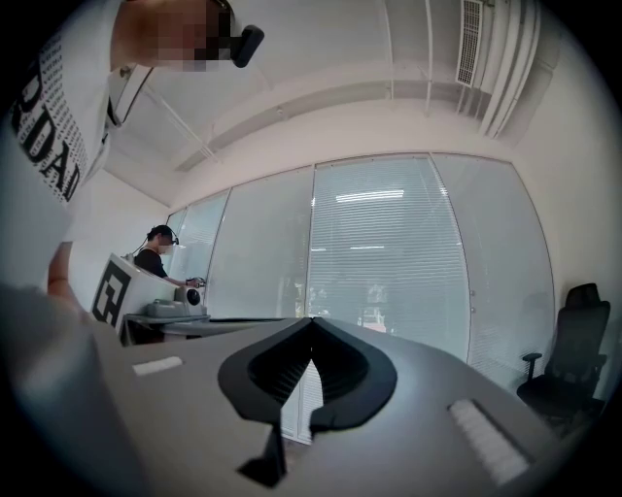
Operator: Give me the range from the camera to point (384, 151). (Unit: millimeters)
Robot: 1109 millimeters.
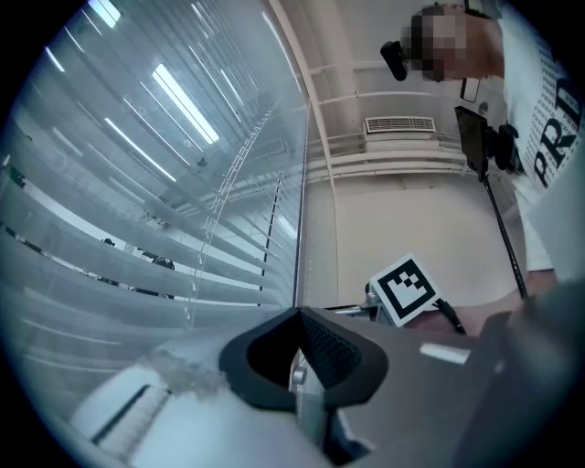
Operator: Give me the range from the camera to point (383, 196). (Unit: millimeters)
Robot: 1759 millimeters.
